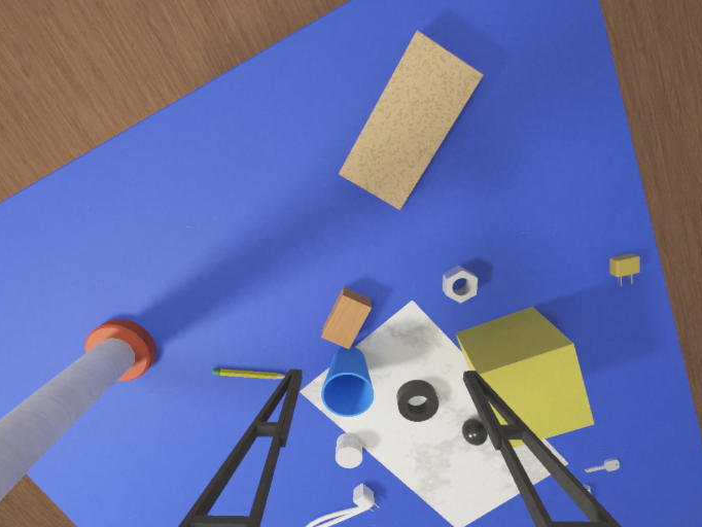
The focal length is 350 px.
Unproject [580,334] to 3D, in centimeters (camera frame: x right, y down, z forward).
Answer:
(31.7, 9.7, 48.4)

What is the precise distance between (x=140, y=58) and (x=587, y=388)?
1545 millimetres

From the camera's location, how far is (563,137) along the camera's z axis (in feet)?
1.334

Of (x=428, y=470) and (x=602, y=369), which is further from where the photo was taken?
(x=428, y=470)

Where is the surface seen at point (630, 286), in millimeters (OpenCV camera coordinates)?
(369, 31, 461)

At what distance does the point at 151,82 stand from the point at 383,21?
117.5 cm

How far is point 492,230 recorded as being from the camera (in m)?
0.442

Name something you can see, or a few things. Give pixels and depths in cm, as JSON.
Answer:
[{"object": "charger", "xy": [625, 267], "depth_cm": 43.7}, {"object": "block", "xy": [346, 318], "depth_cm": 45.2}, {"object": "cup", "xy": [348, 388], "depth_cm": 48.1}, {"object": "box", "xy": [410, 120], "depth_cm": 37.4}, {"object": "pencil", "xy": [246, 374], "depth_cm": 50.4}, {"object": "nut", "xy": [462, 291], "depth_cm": 45.8}]

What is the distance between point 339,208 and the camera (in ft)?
1.435

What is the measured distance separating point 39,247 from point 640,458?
3.041 ft

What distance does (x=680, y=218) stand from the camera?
1325 millimetres

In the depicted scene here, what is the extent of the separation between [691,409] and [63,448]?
97.1 centimetres

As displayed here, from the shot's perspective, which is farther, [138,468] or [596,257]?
[138,468]

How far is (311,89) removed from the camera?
0.396m

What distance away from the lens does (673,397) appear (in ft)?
1.683

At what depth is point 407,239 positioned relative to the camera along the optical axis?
1.469ft

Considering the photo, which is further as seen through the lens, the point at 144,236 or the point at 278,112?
the point at 144,236

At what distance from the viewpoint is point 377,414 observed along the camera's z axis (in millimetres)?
532
